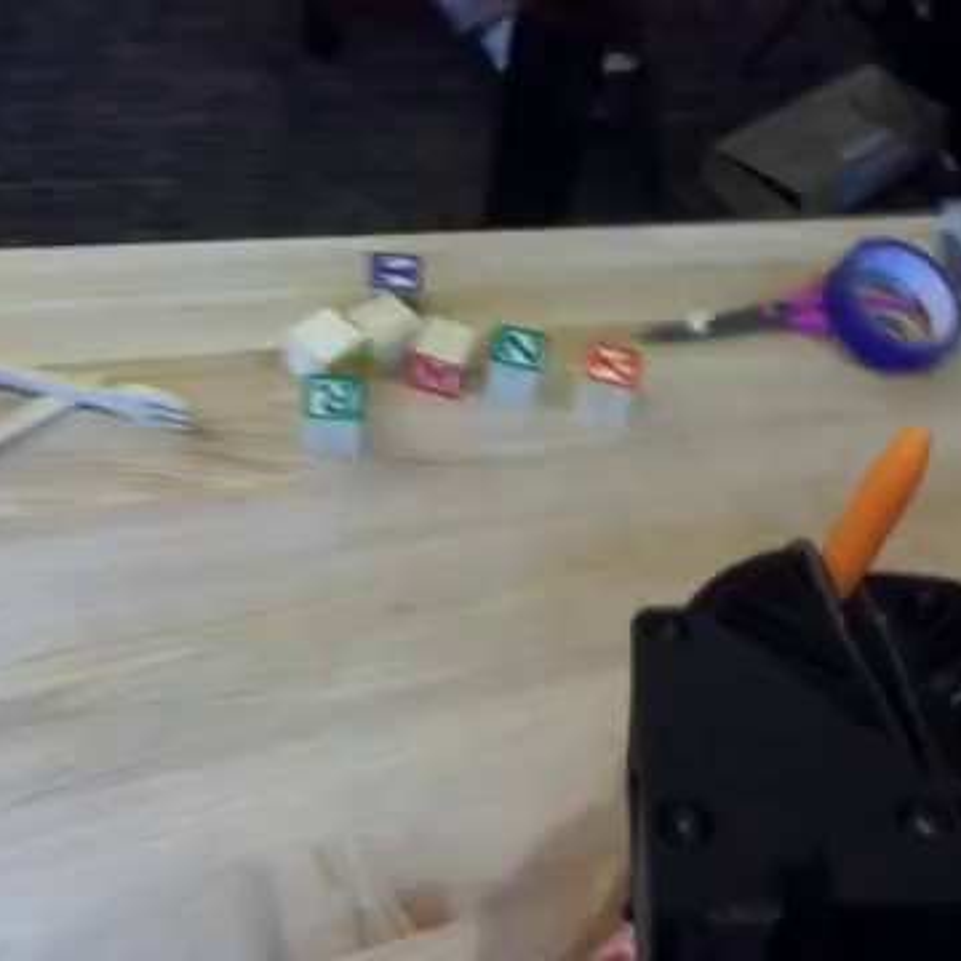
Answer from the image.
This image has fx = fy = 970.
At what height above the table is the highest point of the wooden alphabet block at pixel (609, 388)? 30 mm
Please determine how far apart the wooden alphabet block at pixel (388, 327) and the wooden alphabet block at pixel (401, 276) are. 38 mm
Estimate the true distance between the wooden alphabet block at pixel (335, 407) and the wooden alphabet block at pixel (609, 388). 151 mm
